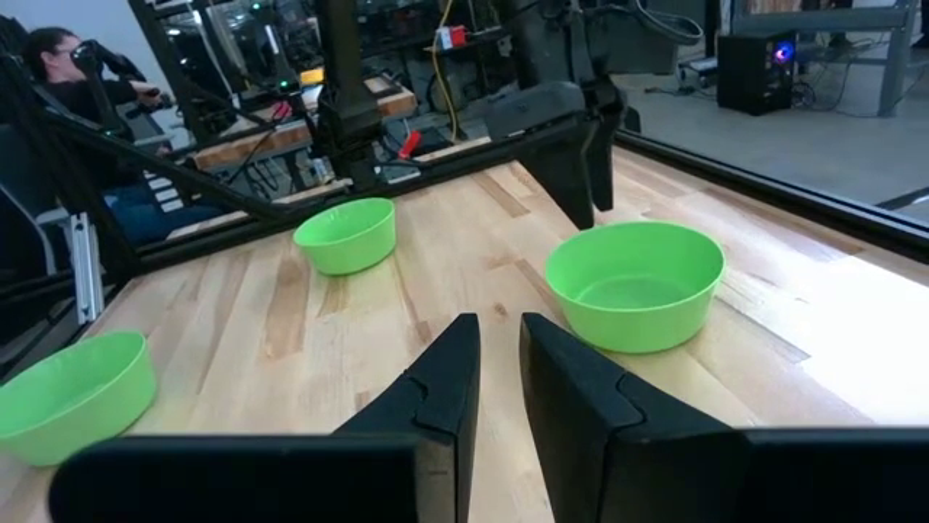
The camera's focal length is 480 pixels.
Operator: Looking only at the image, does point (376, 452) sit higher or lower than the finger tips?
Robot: In the image, point (376, 452) appears lower than the finger tips.
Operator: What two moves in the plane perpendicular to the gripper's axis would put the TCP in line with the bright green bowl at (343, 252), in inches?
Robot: To line the gripper up with the bright green bowl at (343, 252) in its own frame, it should move 5.4 inches left and 4.5 inches down.
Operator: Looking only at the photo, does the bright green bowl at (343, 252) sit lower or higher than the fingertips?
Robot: In the photo, the bright green bowl at (343, 252) appears higher than the fingertips.
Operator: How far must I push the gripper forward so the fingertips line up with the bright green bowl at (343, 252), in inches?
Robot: About 14.6 inches along the axis.
